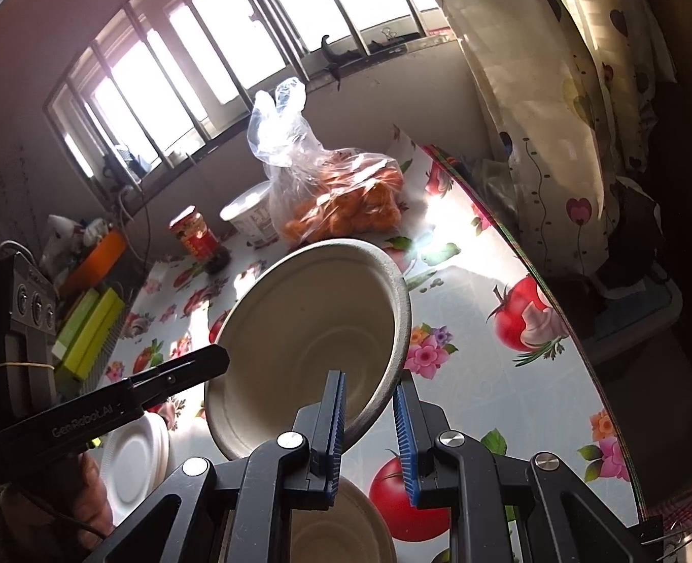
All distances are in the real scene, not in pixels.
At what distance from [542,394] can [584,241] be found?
321mm

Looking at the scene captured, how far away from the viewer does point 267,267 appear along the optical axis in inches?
19.97

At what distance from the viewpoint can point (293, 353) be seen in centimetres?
19.8

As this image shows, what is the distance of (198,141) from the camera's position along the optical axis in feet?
2.242

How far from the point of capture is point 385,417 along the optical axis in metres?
0.227

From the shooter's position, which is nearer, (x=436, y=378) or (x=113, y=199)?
(x=436, y=378)

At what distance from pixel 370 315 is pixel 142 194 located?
2.866 feet

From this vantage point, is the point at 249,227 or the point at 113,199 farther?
the point at 113,199

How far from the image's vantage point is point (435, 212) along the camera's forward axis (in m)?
0.391

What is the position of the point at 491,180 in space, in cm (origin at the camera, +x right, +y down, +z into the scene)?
(31.8, -22.8, 61.4)

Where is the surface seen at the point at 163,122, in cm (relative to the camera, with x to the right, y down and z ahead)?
(-49.2, -42.9, 65.3)

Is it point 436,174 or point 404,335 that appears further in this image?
point 436,174

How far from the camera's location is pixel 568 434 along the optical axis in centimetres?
14.7

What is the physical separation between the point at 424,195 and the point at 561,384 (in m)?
0.329

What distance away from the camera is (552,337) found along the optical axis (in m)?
0.195

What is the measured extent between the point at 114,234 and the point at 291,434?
0.983 m

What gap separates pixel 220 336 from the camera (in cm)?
18.6

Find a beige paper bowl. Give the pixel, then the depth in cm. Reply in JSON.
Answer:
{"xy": [310, 319], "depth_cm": 20.0}
